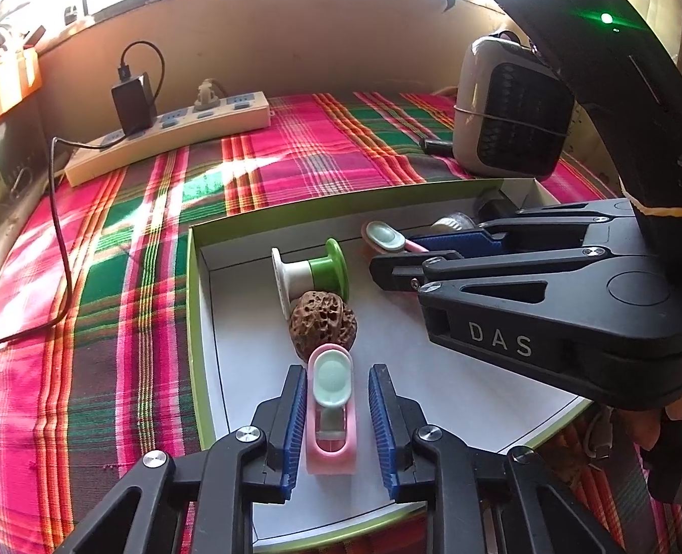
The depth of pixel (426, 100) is 0.42 meters.
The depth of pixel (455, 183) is 0.18 meters.
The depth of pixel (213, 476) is 0.06 meters.
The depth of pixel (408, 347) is 0.14 meters.
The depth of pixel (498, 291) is 0.08 meters.
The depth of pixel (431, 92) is 0.46 meters.
